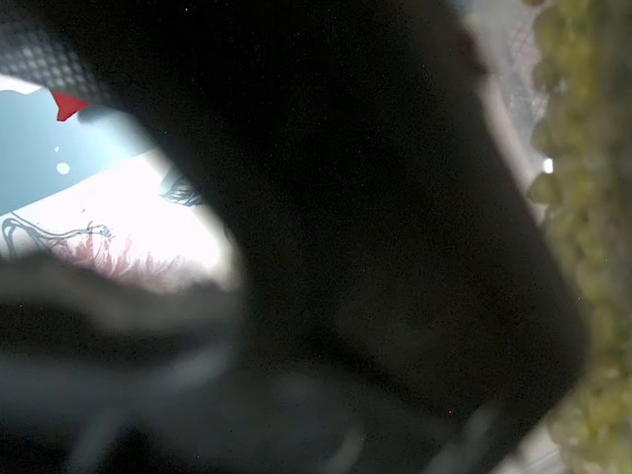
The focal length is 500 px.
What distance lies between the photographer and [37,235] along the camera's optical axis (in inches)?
23.70

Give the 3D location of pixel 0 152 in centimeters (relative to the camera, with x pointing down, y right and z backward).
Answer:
(-7.0, -28.7, -59.2)

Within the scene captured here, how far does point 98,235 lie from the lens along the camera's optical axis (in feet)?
1.97

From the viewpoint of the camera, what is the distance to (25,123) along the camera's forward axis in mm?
586

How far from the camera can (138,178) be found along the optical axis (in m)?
0.59

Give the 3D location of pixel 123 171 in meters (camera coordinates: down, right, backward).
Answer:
(-0.058, -0.183, -0.590)

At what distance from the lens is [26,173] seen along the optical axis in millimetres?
594

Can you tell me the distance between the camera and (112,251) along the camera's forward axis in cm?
60.1

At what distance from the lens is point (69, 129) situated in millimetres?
585

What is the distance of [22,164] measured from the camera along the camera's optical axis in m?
0.59

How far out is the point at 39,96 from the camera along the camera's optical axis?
581mm

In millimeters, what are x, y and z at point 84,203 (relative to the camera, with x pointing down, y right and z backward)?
(-27, -220, -596)
